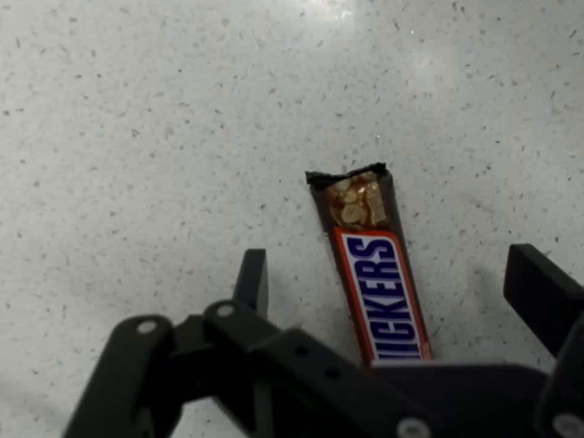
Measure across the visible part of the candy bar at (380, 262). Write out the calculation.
Physical span ≈ 2.9 cm
Opposite edges: (338, 272), (407, 256)
Span in the image = sqrt((407 - 338)^2 + (272 - 256)^2) = 71 px
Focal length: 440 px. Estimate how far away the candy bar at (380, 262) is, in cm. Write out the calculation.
Depth = focal length * physical span / span in the image = 440 * 2.9 / 71 = 18.0 cm
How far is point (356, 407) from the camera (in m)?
0.075
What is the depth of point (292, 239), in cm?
20.2
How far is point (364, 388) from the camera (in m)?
0.079
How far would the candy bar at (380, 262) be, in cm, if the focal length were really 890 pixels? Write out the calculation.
Depth = focal length * physical span / span in the image = 890 * 2.9 / 71 = 36.4 cm
